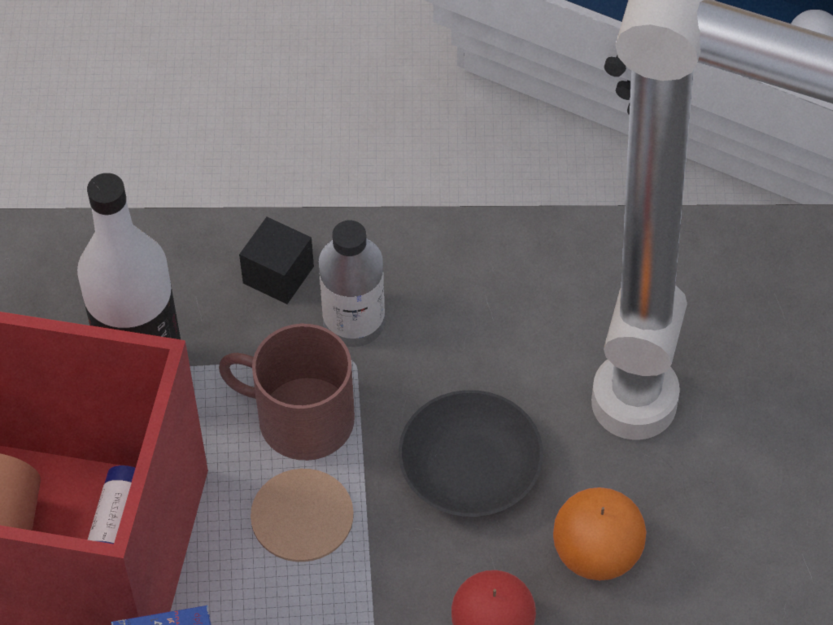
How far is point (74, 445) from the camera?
1.99 metres

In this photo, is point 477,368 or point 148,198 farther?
point 148,198

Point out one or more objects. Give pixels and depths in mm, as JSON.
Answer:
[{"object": "cube", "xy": [276, 260], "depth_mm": 2071}, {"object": "bottle", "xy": [352, 286], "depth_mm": 1993}]

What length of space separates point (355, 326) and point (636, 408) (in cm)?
26.7

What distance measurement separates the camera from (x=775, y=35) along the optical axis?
5.152 ft

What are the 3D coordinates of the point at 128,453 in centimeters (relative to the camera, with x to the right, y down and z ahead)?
(-25.6, 12.5, 198.4)

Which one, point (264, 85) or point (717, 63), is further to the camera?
point (264, 85)

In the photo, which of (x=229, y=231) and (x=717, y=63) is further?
(x=229, y=231)

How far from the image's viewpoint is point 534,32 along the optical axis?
9.202ft

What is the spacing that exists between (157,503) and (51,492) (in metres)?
0.22

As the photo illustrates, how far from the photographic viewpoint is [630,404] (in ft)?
6.56

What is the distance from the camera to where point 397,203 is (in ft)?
10.13

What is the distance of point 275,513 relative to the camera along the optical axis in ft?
6.49

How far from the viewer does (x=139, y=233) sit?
1868mm

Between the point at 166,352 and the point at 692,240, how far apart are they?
0.57 metres

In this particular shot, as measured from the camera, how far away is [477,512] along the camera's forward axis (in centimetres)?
196.1

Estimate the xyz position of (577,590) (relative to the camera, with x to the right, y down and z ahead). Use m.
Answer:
(0.139, 0.241, 1.941)

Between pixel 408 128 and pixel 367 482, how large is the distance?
1.23 m
